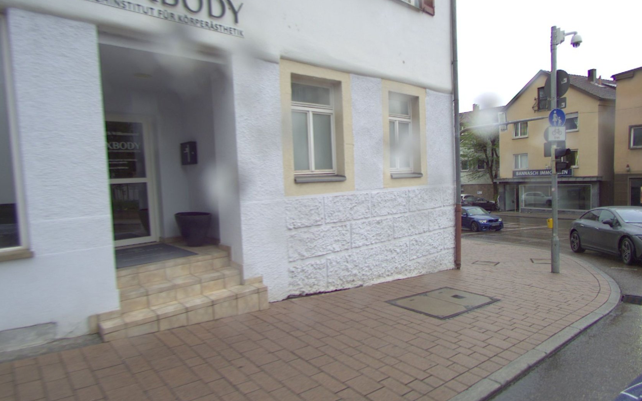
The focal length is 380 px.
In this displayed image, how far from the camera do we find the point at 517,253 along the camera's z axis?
1164 centimetres

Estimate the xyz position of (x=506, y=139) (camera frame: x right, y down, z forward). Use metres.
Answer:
(17.13, -5.42, 35.05)

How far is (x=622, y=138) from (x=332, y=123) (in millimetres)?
29652

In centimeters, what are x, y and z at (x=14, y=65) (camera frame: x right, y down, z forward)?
(-270, -114, 342)

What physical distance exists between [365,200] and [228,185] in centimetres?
236

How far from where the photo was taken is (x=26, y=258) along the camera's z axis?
344 centimetres

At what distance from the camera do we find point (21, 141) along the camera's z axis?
347cm

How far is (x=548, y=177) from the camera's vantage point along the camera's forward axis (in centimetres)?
3117

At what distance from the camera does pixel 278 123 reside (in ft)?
17.2

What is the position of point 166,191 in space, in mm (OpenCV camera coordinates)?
(-2505, -144, 6235)

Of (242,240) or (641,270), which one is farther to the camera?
(641,270)

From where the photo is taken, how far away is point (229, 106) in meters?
4.93

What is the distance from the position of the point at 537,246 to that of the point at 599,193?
18913mm

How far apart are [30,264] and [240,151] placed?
241cm

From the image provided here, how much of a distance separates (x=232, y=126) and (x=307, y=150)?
1.36 m

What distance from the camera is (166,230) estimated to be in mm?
6234

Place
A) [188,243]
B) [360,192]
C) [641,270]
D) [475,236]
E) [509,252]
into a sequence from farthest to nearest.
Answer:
[475,236], [509,252], [641,270], [360,192], [188,243]

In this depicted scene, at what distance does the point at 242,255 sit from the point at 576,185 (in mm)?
35486

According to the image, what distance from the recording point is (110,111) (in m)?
5.79

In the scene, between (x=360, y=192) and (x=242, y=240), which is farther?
(x=360, y=192)

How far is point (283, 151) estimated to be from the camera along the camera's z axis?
532cm

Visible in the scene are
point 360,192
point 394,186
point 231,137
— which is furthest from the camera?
point 394,186

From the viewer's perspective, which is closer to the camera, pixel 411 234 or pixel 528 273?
pixel 411 234
